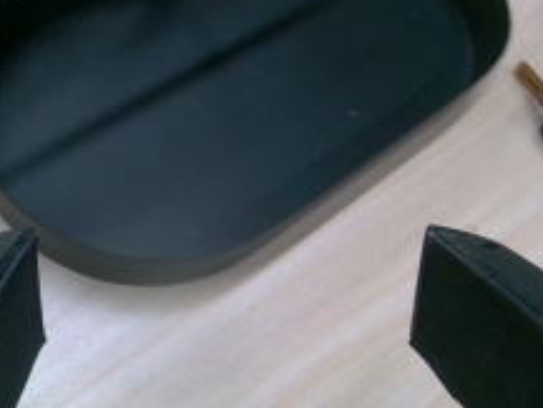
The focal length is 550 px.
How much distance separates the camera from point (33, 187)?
211 mm

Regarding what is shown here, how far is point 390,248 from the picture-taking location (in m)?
0.259

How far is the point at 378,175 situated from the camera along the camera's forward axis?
0.276 metres

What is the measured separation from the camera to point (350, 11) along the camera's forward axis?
319 mm

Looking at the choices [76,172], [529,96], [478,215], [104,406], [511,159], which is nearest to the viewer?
[104,406]

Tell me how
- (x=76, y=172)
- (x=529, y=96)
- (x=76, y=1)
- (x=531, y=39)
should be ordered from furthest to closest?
(x=531, y=39)
(x=529, y=96)
(x=76, y=1)
(x=76, y=172)

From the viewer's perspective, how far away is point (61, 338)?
19.1 centimetres

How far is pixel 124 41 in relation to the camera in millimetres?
259

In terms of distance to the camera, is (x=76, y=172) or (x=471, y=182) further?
(x=471, y=182)

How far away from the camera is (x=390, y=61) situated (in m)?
0.311

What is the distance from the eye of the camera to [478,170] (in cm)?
29.9

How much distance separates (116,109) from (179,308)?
0.095 meters

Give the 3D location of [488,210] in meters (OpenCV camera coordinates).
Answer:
(0.104, 0.004, 0.288)

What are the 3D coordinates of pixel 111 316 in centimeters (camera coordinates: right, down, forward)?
(-6.1, 4.3, 20.1)

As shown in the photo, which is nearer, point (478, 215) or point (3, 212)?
point (3, 212)

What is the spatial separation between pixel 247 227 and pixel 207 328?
0.049 metres

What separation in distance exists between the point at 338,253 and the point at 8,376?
18.5 centimetres

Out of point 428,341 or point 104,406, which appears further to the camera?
point 104,406

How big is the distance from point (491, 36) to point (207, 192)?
0.628ft

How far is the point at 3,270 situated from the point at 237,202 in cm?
16.7

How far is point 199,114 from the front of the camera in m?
0.255

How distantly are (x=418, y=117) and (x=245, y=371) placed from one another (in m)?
0.164

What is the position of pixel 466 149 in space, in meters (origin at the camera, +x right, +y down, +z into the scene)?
(0.098, -0.027, 0.302)
